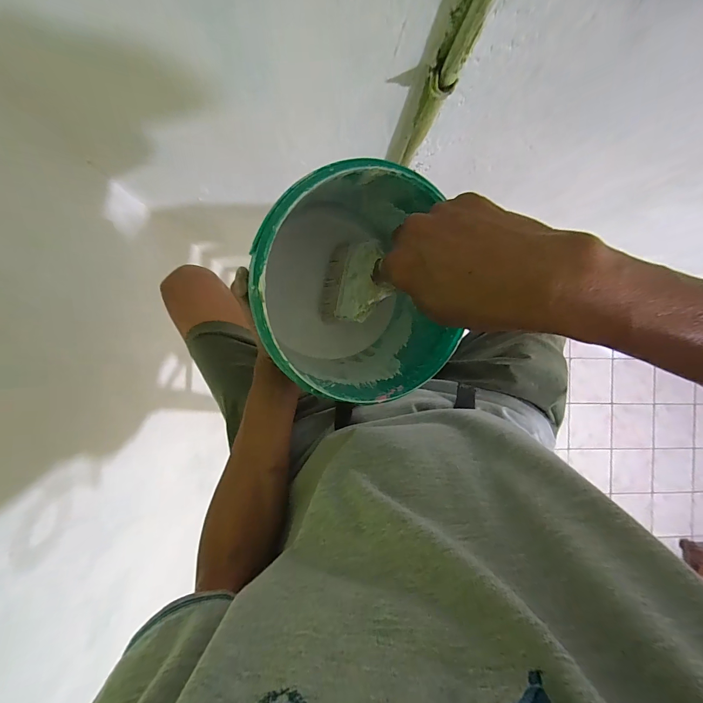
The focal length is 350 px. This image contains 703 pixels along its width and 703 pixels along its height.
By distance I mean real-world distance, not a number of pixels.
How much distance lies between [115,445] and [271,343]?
0.71 meters

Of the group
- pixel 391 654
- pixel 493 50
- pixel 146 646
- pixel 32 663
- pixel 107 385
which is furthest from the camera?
pixel 107 385

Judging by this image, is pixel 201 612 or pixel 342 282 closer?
pixel 201 612

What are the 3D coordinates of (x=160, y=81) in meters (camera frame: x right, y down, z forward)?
(-0.304, -0.430, 0.562)

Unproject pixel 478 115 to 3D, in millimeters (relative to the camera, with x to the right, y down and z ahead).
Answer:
(159, -295, 442)

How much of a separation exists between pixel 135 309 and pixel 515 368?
78.8 cm

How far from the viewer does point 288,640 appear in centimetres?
19.7

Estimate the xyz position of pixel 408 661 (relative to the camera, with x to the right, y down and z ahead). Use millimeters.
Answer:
(29, 158, 180)

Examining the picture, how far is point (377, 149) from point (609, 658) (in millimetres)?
573

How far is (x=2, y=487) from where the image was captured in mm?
473

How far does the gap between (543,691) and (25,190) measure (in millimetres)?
718

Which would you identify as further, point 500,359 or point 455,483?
point 500,359

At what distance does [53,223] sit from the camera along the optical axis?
540 mm

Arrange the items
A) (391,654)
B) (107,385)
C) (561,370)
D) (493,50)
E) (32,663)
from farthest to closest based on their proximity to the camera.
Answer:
(107,385) → (32,663) → (561,370) → (493,50) → (391,654)

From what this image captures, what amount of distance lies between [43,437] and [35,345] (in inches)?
5.65

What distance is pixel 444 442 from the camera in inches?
12.97

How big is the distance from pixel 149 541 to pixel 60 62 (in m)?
0.88

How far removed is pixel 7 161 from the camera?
17.55 inches

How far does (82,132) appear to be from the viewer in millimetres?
520

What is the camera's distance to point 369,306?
11.90 inches

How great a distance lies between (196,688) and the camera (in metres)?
0.17

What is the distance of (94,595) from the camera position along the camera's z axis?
649 mm

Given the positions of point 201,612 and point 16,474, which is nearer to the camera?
point 201,612
